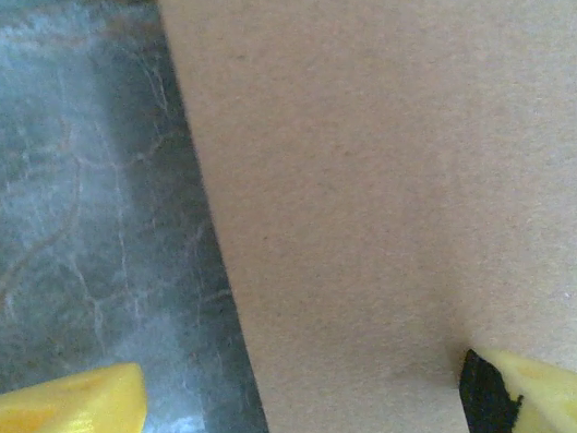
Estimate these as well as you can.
Input: please estimate depth for point 397,375
No need to be exact. Reply in plain English.
Output: It's about 108mm away.
Input: How much is the distance from point 334,333 to point 553,303? No need to be exact. Reply in plain English.
Output: My estimate is 56mm.
Input: What's the range from the camera to point 334,333? No need to be exact. Reply in plain English.
Output: 106mm or so.
